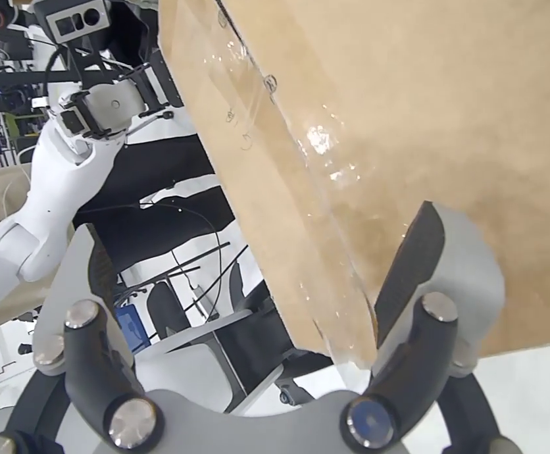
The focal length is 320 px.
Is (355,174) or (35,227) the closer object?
(355,174)

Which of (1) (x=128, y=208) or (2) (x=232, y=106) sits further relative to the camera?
(1) (x=128, y=208)

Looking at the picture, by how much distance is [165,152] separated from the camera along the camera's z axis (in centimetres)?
88.0

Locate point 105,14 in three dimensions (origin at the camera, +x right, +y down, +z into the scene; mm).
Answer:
(-180, -220, 299)

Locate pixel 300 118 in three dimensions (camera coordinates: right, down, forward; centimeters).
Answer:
(1.3, -5.8, 17.1)

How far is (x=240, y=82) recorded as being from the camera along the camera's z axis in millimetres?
203

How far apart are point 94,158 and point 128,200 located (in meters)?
0.40

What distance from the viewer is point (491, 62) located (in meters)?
0.10

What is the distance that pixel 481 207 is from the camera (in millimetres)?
125

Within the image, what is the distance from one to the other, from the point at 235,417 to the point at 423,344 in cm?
4.1

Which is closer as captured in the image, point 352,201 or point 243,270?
point 352,201

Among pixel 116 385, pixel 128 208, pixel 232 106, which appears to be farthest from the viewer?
pixel 128 208

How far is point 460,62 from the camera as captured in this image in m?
0.11

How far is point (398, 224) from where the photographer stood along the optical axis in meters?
0.15

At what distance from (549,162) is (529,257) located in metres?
0.04

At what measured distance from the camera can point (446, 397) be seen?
3.32 inches

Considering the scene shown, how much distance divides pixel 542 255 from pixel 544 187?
0.085 ft

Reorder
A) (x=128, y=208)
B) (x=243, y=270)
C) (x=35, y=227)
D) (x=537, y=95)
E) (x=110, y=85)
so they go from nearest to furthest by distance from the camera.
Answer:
(x=537, y=95), (x=110, y=85), (x=35, y=227), (x=128, y=208), (x=243, y=270)

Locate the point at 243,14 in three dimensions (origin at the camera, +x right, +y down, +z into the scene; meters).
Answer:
(-0.019, -0.123, 0.171)

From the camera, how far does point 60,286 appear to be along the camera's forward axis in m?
0.09

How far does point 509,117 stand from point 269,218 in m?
0.16

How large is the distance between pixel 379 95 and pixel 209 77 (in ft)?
0.48

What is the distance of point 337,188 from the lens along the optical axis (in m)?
0.17
